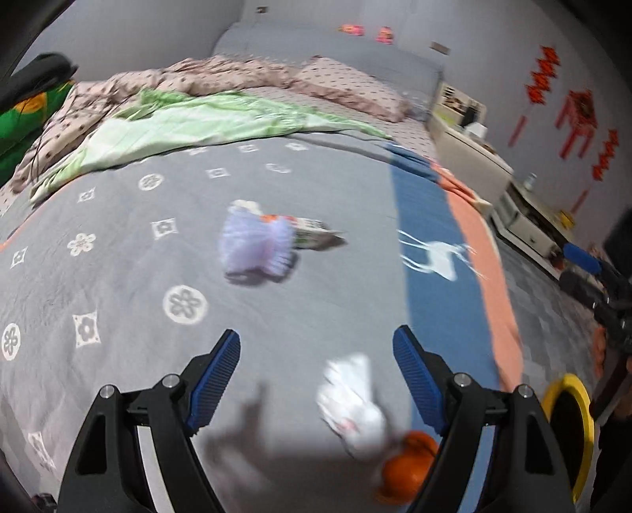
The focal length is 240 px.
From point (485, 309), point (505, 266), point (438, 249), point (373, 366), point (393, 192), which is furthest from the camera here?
point (505, 266)

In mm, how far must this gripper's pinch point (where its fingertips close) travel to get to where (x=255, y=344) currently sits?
86

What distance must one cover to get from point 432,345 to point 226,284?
8.73 inches

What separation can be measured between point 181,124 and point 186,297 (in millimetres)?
523

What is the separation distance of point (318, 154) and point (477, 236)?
0.377m

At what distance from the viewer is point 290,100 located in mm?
1036

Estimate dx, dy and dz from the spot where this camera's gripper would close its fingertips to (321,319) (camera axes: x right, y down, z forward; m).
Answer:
(0.005, 0.013, 0.097)

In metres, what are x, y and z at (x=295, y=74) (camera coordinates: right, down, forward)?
(-0.141, -1.347, 1.280)

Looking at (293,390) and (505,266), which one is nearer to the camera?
(293,390)

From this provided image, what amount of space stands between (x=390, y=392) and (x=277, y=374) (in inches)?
3.92

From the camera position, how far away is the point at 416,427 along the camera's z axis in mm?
165

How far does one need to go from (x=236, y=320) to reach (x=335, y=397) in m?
0.108

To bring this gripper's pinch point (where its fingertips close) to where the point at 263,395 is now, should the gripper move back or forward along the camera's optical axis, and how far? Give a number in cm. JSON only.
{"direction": "forward", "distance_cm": 3.4}

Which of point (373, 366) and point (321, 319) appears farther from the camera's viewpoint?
point (321, 319)

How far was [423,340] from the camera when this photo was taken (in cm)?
22.9

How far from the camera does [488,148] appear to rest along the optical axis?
96.2 centimetres

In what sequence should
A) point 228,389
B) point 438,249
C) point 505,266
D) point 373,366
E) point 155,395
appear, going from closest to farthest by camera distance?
point 155,395, point 228,389, point 373,366, point 438,249, point 505,266

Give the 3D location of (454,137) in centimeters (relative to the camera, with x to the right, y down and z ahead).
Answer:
(67.1, -63.9, 91.5)

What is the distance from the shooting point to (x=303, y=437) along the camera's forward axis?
14.9 centimetres

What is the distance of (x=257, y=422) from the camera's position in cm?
14.9

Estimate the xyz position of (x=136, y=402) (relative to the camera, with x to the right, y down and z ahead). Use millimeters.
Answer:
(-64, 47, 59)

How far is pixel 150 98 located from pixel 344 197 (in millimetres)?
944

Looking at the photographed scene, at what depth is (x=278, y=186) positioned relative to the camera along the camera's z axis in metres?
0.372

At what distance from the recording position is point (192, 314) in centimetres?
19.5

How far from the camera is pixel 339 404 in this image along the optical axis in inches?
5.86

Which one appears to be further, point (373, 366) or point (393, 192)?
point (393, 192)

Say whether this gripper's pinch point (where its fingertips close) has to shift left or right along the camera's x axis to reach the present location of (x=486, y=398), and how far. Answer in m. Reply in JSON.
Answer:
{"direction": "right", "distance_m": 0.058}
